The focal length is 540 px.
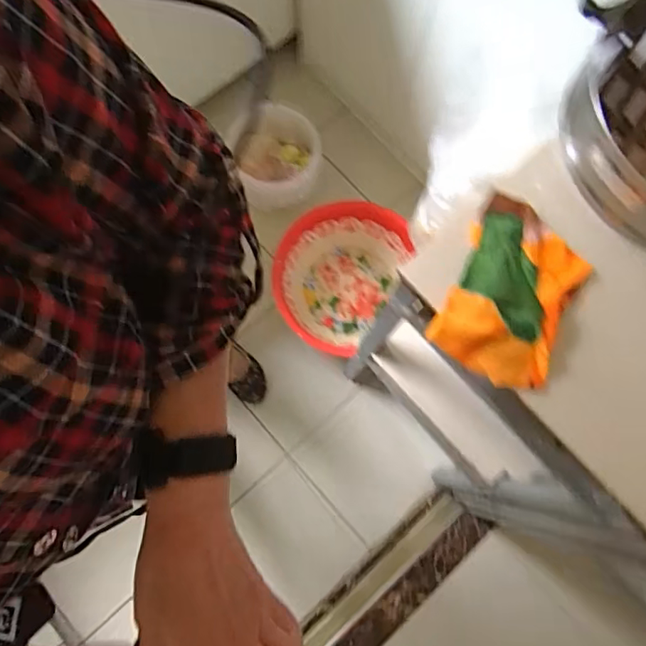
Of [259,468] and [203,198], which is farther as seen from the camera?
[259,468]

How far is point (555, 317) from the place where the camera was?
1.812 feet

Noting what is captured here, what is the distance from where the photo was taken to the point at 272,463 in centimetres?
129.1

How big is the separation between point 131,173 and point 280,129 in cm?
115.7

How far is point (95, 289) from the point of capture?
0.250m

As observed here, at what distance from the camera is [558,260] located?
0.574 metres

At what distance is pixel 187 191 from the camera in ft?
1.038

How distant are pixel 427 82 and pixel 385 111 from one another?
0.191 meters

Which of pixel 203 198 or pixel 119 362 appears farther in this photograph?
pixel 203 198

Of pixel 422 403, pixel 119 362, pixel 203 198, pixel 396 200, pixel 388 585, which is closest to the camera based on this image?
pixel 119 362

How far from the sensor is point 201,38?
1.160m

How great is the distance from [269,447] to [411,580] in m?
0.443

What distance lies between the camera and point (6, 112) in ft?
0.537

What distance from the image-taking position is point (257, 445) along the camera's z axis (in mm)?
1301

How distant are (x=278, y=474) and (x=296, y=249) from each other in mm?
557

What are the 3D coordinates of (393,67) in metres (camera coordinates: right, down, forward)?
(0.177, -0.639, 1.360)

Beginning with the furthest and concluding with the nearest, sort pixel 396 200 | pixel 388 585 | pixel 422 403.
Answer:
pixel 396 200, pixel 388 585, pixel 422 403

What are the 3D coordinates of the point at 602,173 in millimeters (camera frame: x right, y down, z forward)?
(291, -156, 566)

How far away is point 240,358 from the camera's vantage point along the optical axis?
1254 millimetres

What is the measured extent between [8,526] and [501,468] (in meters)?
0.796

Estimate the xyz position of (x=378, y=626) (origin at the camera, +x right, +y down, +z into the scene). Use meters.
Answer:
(0.125, 0.685, 1.230)

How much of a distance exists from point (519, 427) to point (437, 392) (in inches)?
12.69
